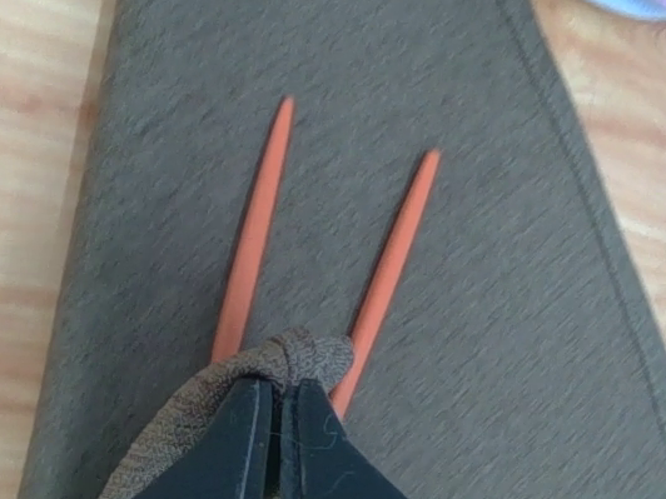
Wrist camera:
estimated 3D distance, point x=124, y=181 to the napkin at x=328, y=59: 8.2 cm
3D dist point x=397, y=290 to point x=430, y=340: 2.4 cm
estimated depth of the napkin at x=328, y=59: 27.2 cm
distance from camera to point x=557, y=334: 33.5 cm
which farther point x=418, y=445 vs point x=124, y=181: point x=418, y=445
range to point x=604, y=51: 34.2 cm
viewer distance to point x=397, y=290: 29.0 cm
